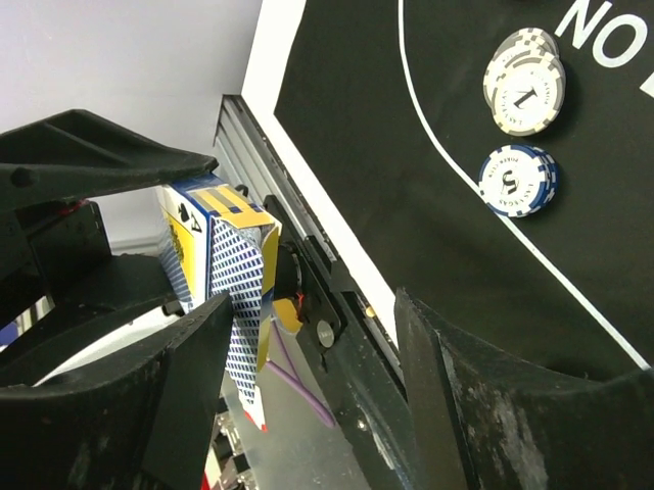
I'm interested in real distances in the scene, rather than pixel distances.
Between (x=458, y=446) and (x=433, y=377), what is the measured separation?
0.062 ft

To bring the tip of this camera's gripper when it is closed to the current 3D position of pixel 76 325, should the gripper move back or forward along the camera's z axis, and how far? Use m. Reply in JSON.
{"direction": "forward", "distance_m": 0.047}

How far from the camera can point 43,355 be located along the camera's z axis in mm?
186

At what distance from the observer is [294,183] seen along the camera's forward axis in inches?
18.25

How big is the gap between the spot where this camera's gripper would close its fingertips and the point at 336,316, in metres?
0.275

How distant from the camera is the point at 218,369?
128mm

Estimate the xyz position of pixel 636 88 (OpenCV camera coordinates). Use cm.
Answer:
(14.5, -7.5, 18.7)

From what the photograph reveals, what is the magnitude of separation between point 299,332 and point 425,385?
1.332 ft

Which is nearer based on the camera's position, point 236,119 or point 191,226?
point 191,226

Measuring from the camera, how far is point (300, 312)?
0.471m

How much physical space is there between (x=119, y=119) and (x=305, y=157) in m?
0.296

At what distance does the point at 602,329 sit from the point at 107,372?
23.6 cm

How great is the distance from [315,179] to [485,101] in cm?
21.0

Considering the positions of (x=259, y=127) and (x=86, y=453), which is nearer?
(x=86, y=453)

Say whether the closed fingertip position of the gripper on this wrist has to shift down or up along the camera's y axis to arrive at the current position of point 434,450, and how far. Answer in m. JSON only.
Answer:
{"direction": "down", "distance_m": 0.030}

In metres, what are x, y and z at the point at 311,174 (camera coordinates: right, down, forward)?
(-0.020, -0.079, 0.431)

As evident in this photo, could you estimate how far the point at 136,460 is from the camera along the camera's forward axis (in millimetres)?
74

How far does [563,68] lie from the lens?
203 mm

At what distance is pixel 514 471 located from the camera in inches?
2.41

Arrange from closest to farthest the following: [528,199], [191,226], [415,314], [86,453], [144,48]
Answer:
[86,453], [415,314], [191,226], [528,199], [144,48]

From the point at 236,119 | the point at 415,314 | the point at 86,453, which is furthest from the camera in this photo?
the point at 236,119

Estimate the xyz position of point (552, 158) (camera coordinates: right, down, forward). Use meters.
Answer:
(0.125, -0.050, 0.223)

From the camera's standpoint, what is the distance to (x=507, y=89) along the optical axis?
8.72 inches

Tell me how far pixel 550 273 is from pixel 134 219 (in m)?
0.663

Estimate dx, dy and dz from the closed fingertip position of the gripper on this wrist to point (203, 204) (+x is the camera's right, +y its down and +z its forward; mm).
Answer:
(-43, -36, 7)

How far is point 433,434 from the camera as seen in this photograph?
0.321 feet
